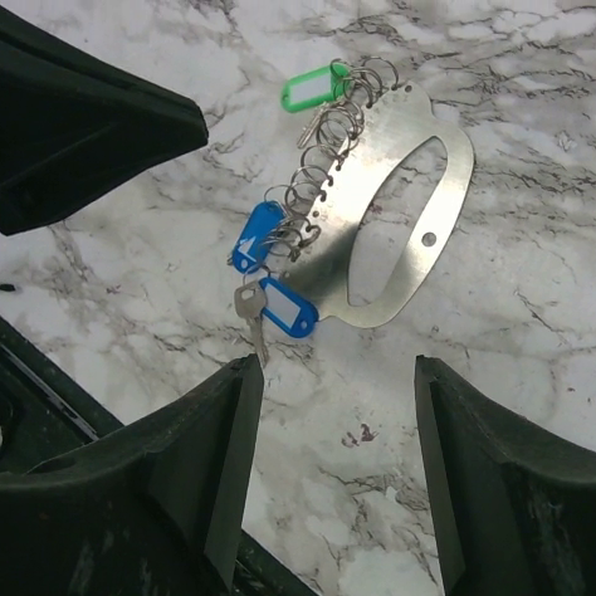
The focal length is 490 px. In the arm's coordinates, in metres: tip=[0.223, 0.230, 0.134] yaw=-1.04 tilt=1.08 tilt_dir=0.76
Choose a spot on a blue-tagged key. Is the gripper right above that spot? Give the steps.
Blue-tagged key: pixel (288, 308)
Going straight down, the gripper lands at: (436, 376)
Offset right in the picture ≈ -0.088 m
Offset up in the picture ≈ 0.042 m
Picture right, in the arm's axes = (cos(yaw), sin(yaw)) = (cos(-1.04), sin(-1.04)) = (0.506, -0.862)
Picture up, in the arm's axes = (-sin(yaw), cos(yaw)) = (0.862, 0.506)
Move = offset right × picture right + offset up × picture up = -0.088 × (0.506, -0.862) + 0.042 × (0.862, 0.506) = (-0.008, 0.097) m
Target = tip + move = (0.223, 0.230) + (-0.008, 0.097) = (0.215, 0.327) m
Distance to move = √((-0.008)² + 0.097²) = 0.097 m
Lined up (within 0.02 m)? 0.097 ≥ 0.02, so no
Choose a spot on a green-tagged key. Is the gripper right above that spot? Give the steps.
Green-tagged key: pixel (318, 87)
Going straight down, the gripper lands at: (436, 376)
Offset right in the picture ≈ -0.064 m
Offset up in the picture ≈ 0.179 m
Picture right, in the arm's axes = (cos(yaw), sin(yaw)) = (cos(-1.04), sin(-1.04)) = (0.506, -0.862)
Picture up, in the arm's axes = (-sin(yaw), cos(yaw)) = (0.862, 0.506)
Move = offset right × picture right + offset up × picture up = -0.064 × (0.506, -0.862) + 0.179 × (0.862, 0.506) = (0.122, 0.146) m
Target = tip + move = (0.223, 0.230) + (0.122, 0.146) = (0.345, 0.376) m
Distance to move = √(0.122² + 0.146²) = 0.190 m
Lined up (within 0.02 m)? 0.190 ≥ 0.02, so no
